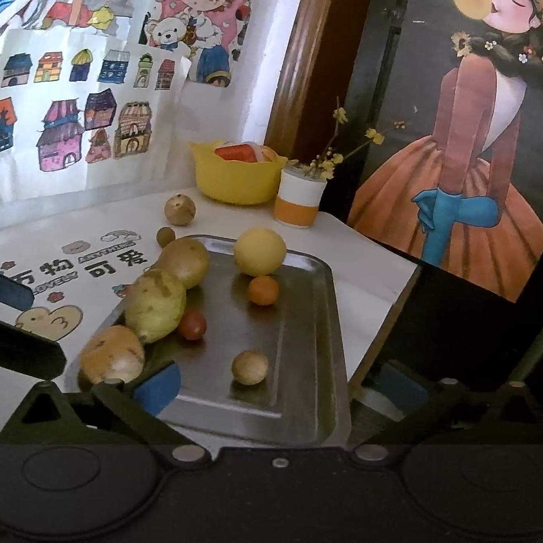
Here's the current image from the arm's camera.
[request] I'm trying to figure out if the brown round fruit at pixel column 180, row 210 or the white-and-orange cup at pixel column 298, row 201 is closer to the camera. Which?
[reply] brown round fruit
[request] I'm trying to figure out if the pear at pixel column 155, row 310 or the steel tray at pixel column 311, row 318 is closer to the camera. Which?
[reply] pear
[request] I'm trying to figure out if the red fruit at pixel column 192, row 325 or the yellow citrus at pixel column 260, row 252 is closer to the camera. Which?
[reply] red fruit
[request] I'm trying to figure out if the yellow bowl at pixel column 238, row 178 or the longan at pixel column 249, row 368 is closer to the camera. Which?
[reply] longan
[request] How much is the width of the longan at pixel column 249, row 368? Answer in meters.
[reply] 0.027
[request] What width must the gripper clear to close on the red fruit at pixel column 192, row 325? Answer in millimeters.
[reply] 23
